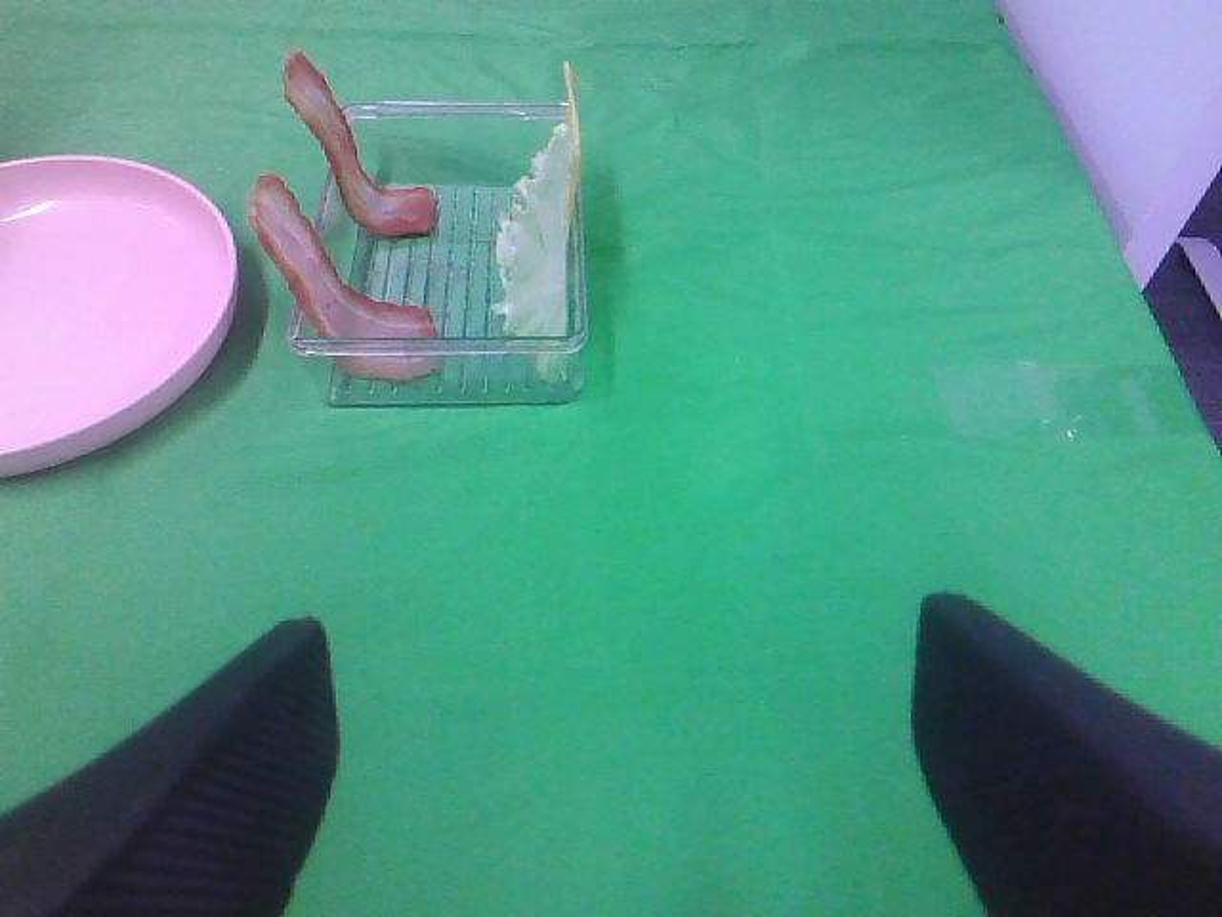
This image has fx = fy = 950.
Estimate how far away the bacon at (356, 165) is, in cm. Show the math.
True size: about 10.3 cm
Endpoints: (285, 89), (421, 234)
Size in pixels = sqrt((421 - 285)^2 + (234 - 89)^2) = 199 px
Depth = focal length * true size / size in pixels = 950 * 10.3 / 199 = 49.2 cm
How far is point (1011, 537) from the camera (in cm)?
42.4
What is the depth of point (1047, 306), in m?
0.52
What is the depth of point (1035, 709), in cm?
9.1
